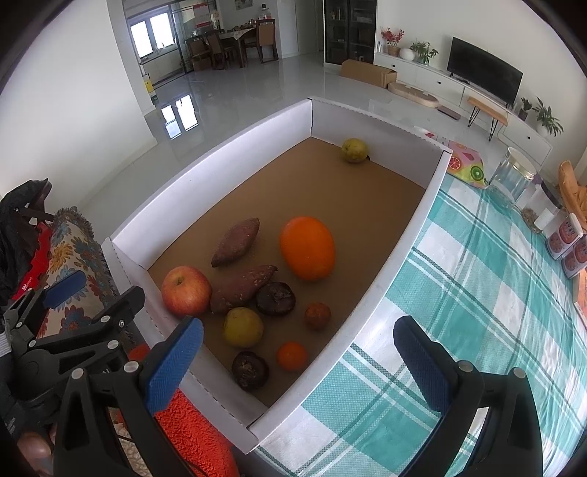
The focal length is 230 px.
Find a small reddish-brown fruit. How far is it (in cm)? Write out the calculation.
Location: (317, 315)
Edge pixels: (304, 315), (330, 318)
Size in the image = √((330 - 304)² + (318 - 315)²) = 26 px
Actual size ≈ 3.0 cm
Distance from the camera = focal length · actual size / size in the image = 230 · 3.0 / 26 = 26.5 cm
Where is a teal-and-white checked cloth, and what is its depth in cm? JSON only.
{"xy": [459, 294], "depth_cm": 27.3}
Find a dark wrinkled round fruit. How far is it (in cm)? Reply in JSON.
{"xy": [250, 370], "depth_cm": 22.5}
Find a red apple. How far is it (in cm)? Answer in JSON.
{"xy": [186, 291], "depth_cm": 24.1}
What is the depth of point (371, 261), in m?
0.31
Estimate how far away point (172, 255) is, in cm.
32.9
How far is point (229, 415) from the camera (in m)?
0.14
